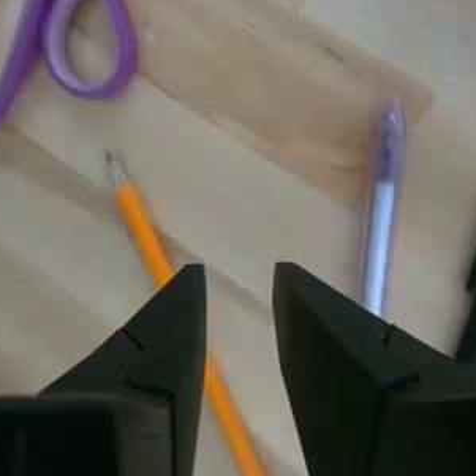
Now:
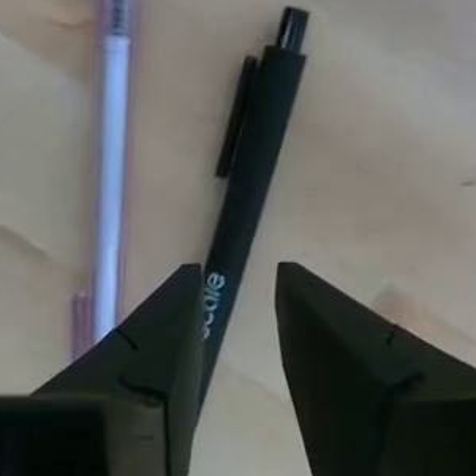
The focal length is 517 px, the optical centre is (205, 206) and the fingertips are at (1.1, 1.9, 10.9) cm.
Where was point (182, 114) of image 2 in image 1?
[436, 241]
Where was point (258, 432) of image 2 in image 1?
out of view
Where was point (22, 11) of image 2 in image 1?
[309, 159]
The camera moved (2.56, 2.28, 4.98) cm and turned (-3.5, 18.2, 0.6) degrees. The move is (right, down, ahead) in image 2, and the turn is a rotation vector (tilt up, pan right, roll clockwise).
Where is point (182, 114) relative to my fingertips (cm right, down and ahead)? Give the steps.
Same point in image 1: (436, 241)
Lens distortion: small
Without the rotation = (436, 241) rotated by (3.5, -18.2, -0.6) degrees = (258, 206)
Shift in y = 206 - 114 = 92 px
Pixels from centre = 206 - 206 = 0 px
Depth = (focal length · move down - pixels from centre · move ahead) / shift = (517 · 2.28 - 0 · 4.98) / 92 = (1178.76 - 0) / 92 = 1178.76 / 92 = 12.8 cm
Right of the camera = (x - centre x) · depth / focal length = (182 - 205) · 12.8 / 517 = -0.6 cm
Down from the camera = (y - centre y) · depth / focal length = (114 - 206) · 12.8 / 517 = -2.3 cm
From the fingertips = (right, down, depth) - fingertips = (-0.6, -2.3, 12.8) - (1.1, 1.9, 10.9) = (-1.7, -4.2, 1.9) cm
Between the fingers? no
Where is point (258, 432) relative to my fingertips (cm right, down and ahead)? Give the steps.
Same point in image 1: out of view, so can't triangulate
Estimated depth ≈ 15.0 cm
Right of the camera = (x - centre x) · depth / focal length = (258 - 205) · 15.0 / 517 = 1.5 cm
Down from the camera = (y - centre y) · depth / focal length = (432 - 206) · 15.0 / 517 = 6.6 cm
From the fingertips = (right, down, depth) - fingertips = (1.5, 6.6, 15.0) - (1.1, 1.9, 10.9) = (0.4, 4.7, 4.1) cm
Between the fingers? no
